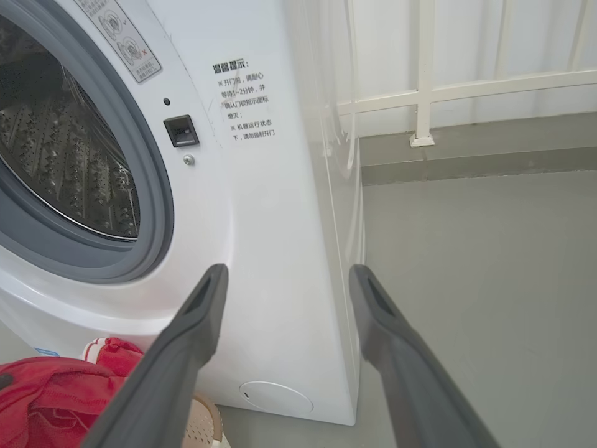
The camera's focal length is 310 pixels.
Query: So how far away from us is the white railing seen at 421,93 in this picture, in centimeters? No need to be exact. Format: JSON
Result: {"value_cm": 80}
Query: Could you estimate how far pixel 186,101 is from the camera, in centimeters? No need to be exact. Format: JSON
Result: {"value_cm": 19}
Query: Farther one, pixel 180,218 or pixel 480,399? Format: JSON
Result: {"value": "pixel 480,399"}
